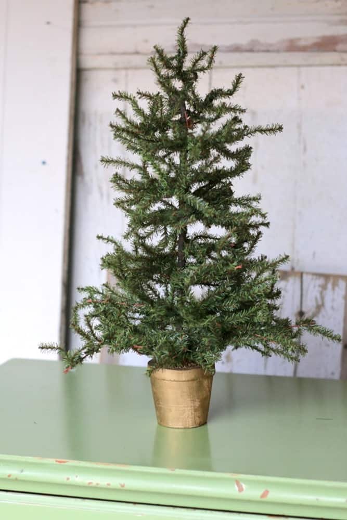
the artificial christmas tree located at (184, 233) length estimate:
0.6 meters
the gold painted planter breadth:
0.1 meters
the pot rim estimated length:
0.1 meters
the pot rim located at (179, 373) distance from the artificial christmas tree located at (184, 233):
0.2 meters
